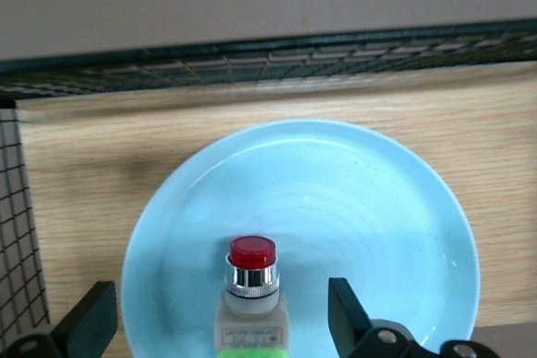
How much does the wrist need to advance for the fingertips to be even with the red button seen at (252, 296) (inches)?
Around 0.6 inches
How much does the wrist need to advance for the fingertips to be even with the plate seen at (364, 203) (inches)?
Around 1.9 inches
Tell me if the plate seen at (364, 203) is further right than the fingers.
Yes
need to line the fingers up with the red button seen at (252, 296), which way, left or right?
Right
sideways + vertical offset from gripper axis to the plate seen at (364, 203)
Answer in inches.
Right 3.1 inches and up 1.1 inches
